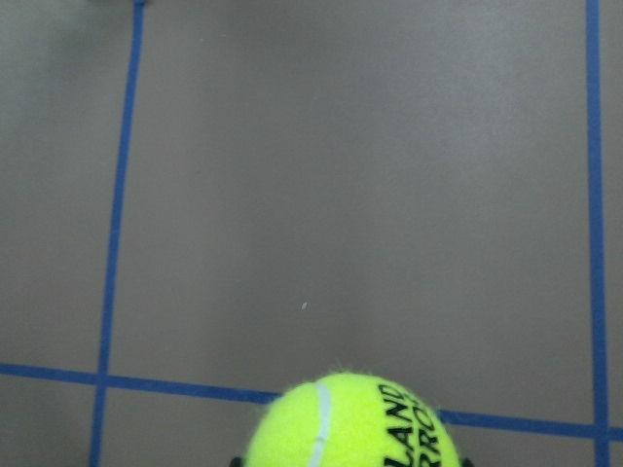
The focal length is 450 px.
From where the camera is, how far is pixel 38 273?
0.413m

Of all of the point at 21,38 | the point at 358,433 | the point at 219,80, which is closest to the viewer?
the point at 358,433

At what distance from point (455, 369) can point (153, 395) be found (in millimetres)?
251

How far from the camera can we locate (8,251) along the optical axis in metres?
0.421

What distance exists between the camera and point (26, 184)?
0.428 meters

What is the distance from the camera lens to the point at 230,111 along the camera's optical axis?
0.406 meters

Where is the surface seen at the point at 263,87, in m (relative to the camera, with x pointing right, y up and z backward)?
(-0.043, 0.130, -0.404)

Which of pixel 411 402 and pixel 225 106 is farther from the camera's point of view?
pixel 225 106

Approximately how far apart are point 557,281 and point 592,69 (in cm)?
17.5

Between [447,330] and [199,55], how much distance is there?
1.073ft

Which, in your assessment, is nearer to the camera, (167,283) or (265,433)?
(265,433)

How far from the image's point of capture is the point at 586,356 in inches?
13.20

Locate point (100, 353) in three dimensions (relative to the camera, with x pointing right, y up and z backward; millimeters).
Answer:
(-185, -107, -394)

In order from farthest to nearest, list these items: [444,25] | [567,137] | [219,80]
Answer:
1. [219,80]
2. [444,25]
3. [567,137]

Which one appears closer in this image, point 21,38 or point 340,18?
point 340,18

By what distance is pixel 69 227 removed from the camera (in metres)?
0.415

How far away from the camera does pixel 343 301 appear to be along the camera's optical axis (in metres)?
0.368

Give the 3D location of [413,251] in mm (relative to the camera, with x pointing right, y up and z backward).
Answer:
(83, -16, -365)

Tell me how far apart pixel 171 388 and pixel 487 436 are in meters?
0.256

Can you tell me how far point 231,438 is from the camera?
0.368 m

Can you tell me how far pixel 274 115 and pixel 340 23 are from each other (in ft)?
0.332

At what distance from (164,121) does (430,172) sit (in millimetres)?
244

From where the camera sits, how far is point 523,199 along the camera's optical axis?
35.7 centimetres
